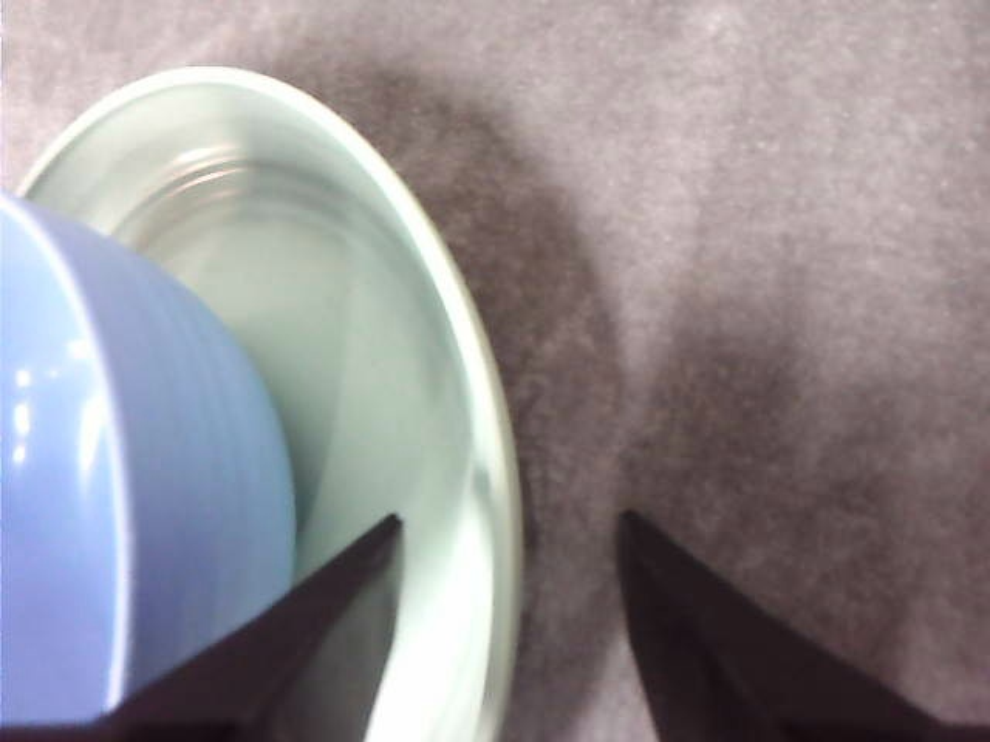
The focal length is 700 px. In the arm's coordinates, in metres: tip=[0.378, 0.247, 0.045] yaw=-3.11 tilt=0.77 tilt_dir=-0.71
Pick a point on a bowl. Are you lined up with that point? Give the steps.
Bowl: at (149, 518)
Spot straight below the gripper: (512, 536)
Error right in the picture ≈ -0.029 m
Error up in the picture ≈ 0.005 m
Picture right, in the arm's axes = (cos(yaw), sin(yaw)) = (cos(-3.11), sin(-3.11)) = (-1.000, -0.032)
Picture up, in the arm's axes = (-sin(yaw), cos(yaw)) = (0.032, -1.000)
Move = error right × picture right + error up × picture up = -0.029 × (-1.000, -0.032) + 0.005 × (0.032, -1.000) = (0.029, -0.004) m
Goal = tip + move = (0.378, 0.247) + (0.029, -0.004) = (0.407, 0.243) m
Length of the move = √(0.029² + (-0.004)²) = 0.029 m
Lined up (within 0.02 m)? 0.029 ≥ 0.02, so no
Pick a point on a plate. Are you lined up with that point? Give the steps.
Plate: at (218, 170)
Spot straight below the gripper: (512, 536)
Error right in the picture ≈ -0.087 m
Error up in the picture ≈ 0.085 m
Picture right, in the arm's axes = (cos(yaw), sin(yaw)) = (cos(-3.11), sin(-3.11)) = (-1.000, -0.032)
Picture up, in the arm's axes = (-sin(yaw), cos(yaw)) = (0.032, -1.000)
Move = error right × picture right + error up × picture up = -0.087 × (-1.000, -0.032) + 0.085 × (0.032, -1.000) = (0.090, -0.082) m
Goal = tip + move = (0.378, 0.247) + (0.090, -0.082) = (0.468, 0.165) m
Length of the move = √(0.090² + (-0.082)²) = 0.122 m
Lined up (within 0.02 m)? 0.122 ≥ 0.02, so no
